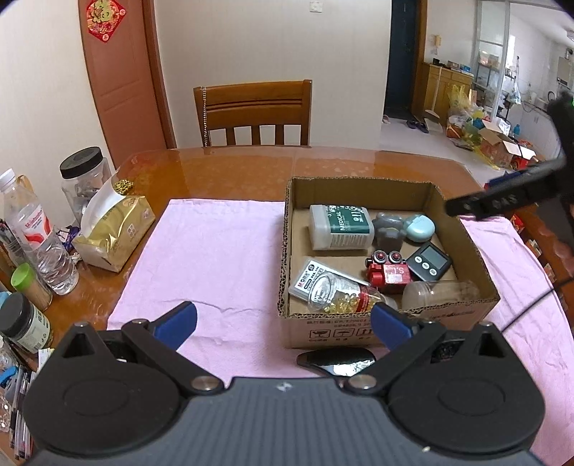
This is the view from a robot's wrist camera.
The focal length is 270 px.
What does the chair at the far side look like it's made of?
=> It looks like it's made of wood.
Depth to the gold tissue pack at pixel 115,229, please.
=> 35.6 centimetres
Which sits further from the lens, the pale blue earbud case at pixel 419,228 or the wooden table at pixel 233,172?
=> The wooden table
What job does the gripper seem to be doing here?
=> It seems to be putting small objects into an open container or taking them out.
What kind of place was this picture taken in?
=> It looks like a room inside a home, with doors and pale walls.
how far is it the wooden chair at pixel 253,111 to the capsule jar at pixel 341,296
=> 73.0 centimetres
